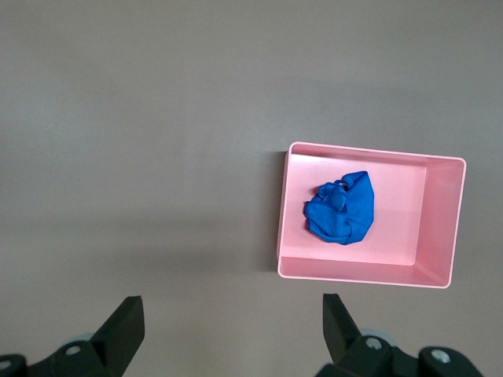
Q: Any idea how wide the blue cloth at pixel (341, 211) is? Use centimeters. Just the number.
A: 14.1
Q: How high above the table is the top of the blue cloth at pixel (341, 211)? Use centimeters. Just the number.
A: 4.9
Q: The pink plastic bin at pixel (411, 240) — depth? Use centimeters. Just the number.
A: 65.2
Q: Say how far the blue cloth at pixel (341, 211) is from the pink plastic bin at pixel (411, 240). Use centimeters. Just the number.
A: 19.0
